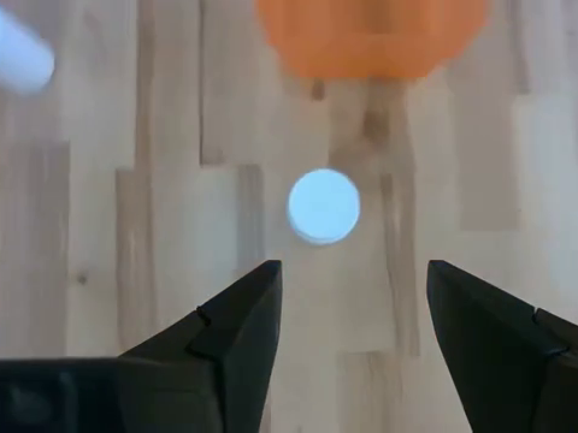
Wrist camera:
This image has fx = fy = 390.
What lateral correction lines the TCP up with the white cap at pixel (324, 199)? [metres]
0.011 to the left

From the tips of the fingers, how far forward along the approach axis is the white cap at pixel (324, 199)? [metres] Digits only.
0.097

